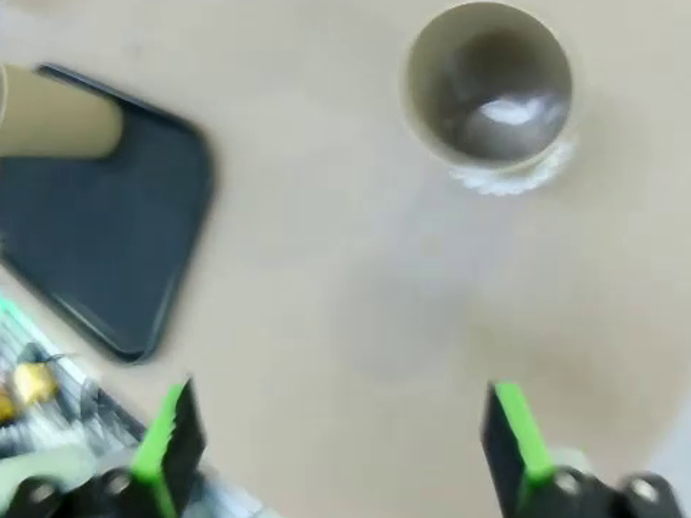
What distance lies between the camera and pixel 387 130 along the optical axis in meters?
0.404

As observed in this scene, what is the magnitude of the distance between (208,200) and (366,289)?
169mm

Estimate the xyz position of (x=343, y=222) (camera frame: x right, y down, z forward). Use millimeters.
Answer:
(-2, -30, 421)

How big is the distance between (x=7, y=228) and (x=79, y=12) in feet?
0.948

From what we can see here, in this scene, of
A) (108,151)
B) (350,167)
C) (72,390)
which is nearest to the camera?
(350,167)

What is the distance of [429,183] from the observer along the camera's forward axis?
1.299 ft

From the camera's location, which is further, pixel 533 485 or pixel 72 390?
pixel 72 390

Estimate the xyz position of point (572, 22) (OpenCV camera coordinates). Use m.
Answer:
(0.178, -0.183, 0.350)

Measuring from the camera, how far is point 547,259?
368mm

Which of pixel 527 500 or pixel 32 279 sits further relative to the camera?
pixel 32 279

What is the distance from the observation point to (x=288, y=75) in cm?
43.0

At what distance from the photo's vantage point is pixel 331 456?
43.6 centimetres

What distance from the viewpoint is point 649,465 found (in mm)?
342

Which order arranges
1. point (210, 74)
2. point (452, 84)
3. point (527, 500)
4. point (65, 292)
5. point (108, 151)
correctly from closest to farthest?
point (527, 500)
point (452, 84)
point (210, 74)
point (108, 151)
point (65, 292)

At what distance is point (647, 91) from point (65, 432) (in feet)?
3.087

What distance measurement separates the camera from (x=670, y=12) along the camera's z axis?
1.058 feet

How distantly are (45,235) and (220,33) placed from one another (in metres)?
0.318

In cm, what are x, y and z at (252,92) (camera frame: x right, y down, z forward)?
(-8.2, -14.8, 44.2)

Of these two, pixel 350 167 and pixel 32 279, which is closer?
pixel 350 167

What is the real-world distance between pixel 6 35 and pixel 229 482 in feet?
2.128

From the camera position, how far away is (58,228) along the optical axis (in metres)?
0.538

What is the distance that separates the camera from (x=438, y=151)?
24.0 cm

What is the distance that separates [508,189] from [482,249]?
0.050 metres
